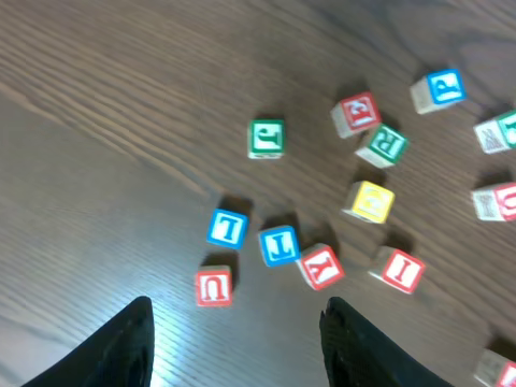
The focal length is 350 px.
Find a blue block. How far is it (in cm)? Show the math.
Location: (281, 253)
Endpoints: (275, 228), (283, 264)
Span in pixels = √((283 − 275)² + (264 − 228)²) = 37 px
Real span ≈ 3.2 cm
Distance from the camera = focal length × real span / span in pixels = 350 × 3.2 / 37 = 30.3 cm
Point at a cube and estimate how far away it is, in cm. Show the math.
Location: (439, 91)
Endpoints: (433, 73), (442, 108)
Span in pixels = √((442 − 433)² + (108 − 73)²) = 36 px
Real span ≈ 3.4 cm
Distance from the camera = focal length × real span / span in pixels = 350 × 3.4 / 36 = 33.1 cm
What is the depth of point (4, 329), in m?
0.330
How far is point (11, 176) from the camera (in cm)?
33.8
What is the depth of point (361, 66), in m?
0.350
